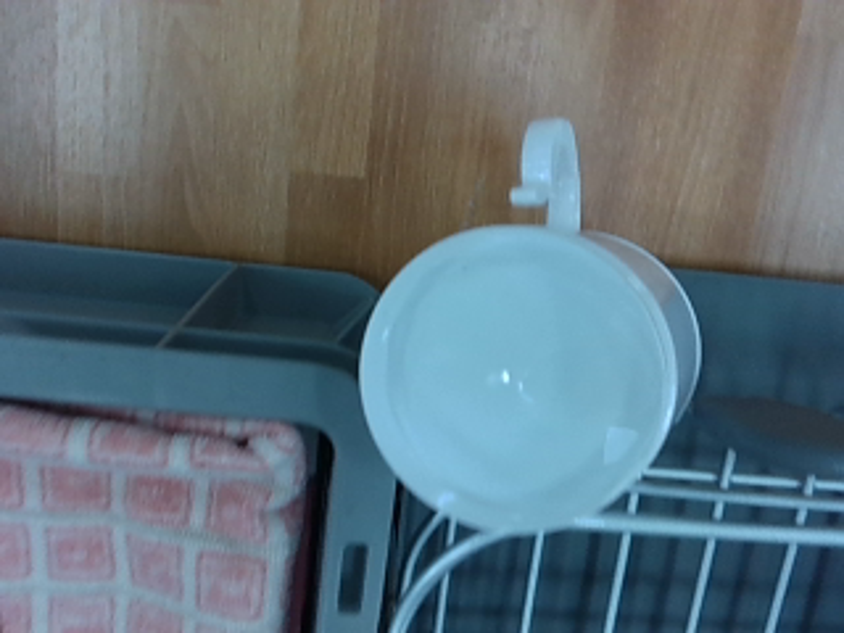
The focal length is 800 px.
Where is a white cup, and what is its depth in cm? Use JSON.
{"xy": [531, 354], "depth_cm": 17.4}
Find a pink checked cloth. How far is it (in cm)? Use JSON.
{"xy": [151, 523], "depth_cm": 21.4}
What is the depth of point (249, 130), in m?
0.287
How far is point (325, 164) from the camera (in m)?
0.292
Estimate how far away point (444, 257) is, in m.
0.175
